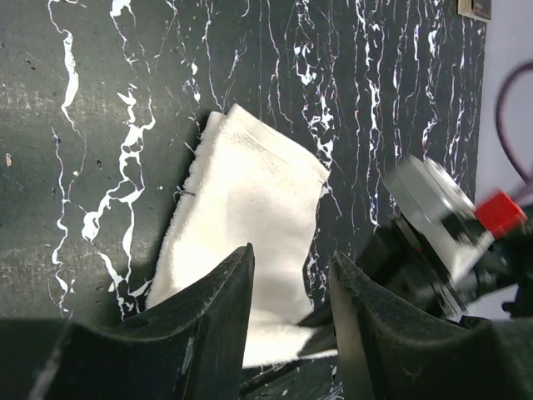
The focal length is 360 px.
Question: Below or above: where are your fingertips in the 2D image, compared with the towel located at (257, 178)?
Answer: below

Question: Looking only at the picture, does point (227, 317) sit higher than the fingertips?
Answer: no

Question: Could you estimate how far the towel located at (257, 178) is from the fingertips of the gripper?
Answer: 192 mm

